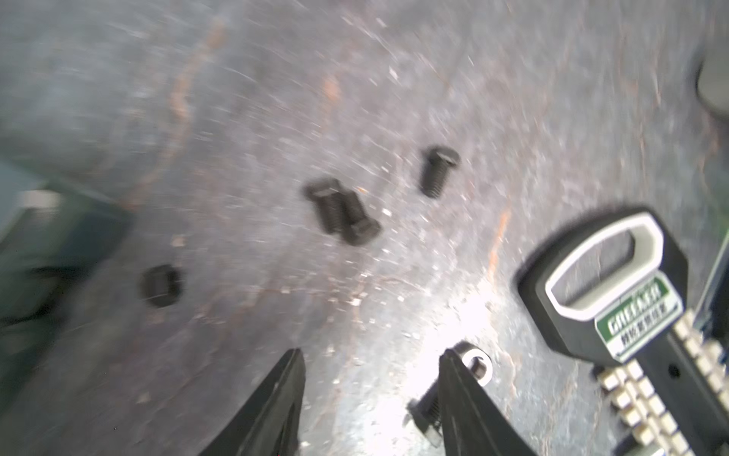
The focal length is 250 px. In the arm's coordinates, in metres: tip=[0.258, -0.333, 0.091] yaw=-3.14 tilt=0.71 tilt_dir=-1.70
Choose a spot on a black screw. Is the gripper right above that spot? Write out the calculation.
Black screw: pixel (444, 159)
Going straight down, the gripper lands at: (354, 330)
Error right in the image ≈ 0.062 m
Error up in the image ≈ 0.110 m
Image right, in the arm's axes = (cos(yaw), sin(yaw)) = (cos(-3.14), sin(-3.14)) = (-1.000, -0.002)
Image up, in the arm's axes = (-sin(yaw), cos(yaw)) = (0.002, -1.000)
Move = error right × image right + error up × image up = 0.062 × (-1.000, -0.002) + 0.110 × (0.002, -1.000) = (-0.062, -0.110) m
Goal = tip + move = (0.258, -0.333) + (-0.062, -0.110) = (0.196, -0.443) m
Length of the move = √((-0.062)² + (-0.110)²) = 0.126 m
Lined up (within 0.02 m)? 0.126 ≥ 0.02, so no
